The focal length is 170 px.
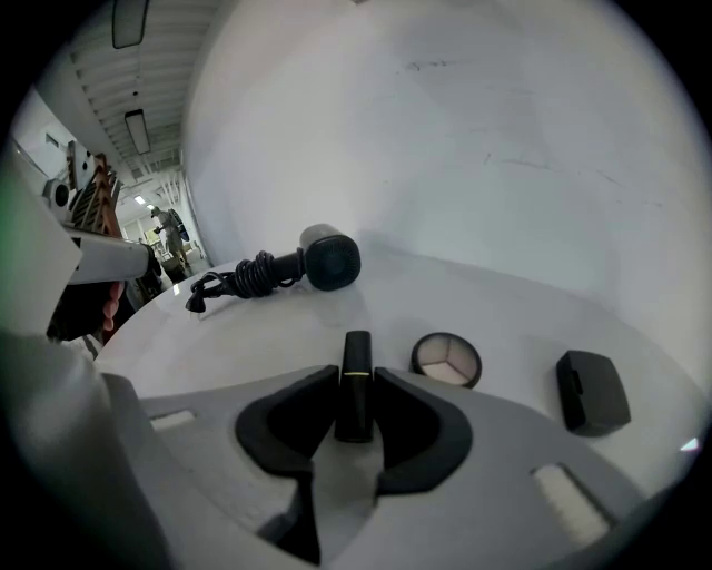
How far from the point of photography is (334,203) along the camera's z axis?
349 mm

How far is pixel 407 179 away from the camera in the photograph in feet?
0.791

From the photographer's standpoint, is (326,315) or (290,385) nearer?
(290,385)

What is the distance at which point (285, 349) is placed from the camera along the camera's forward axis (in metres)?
0.144

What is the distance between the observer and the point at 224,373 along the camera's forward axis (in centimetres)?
11.8

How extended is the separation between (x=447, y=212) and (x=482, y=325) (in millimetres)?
176

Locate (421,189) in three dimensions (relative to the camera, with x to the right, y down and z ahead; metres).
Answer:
(0.097, -0.149, 0.237)

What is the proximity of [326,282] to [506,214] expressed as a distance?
0.866 ft

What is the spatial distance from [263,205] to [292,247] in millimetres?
210

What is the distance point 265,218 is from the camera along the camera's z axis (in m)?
0.566

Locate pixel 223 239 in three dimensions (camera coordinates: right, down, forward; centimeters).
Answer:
(-115.3, -37.5, 117.1)

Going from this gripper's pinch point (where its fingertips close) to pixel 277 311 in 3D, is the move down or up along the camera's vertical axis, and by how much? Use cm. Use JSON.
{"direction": "up", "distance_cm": 2.0}

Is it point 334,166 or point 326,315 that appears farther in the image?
point 334,166

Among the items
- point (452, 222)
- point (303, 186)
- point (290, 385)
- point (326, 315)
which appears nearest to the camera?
point (290, 385)

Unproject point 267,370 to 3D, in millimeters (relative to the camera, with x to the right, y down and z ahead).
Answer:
(-79, 73, 124)

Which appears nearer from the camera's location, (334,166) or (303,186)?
(334,166)

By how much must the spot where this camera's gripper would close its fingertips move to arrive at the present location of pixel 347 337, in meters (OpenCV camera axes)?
(-0.002, -0.013, 0.015)

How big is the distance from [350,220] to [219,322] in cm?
29.7

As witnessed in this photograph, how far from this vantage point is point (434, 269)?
243mm

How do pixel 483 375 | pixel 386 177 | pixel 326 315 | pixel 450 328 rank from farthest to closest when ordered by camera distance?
pixel 386 177, pixel 326 315, pixel 450 328, pixel 483 375

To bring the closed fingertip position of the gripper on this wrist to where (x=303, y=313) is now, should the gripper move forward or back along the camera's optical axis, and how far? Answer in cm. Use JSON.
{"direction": "forward", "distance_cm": 7.9}

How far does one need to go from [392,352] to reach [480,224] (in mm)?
222

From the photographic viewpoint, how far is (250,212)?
62.5cm

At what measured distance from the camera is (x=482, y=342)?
0.414 ft

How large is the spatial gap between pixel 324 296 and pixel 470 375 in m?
0.173

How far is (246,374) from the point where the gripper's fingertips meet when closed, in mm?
95

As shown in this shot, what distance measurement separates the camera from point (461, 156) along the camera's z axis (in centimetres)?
18.0
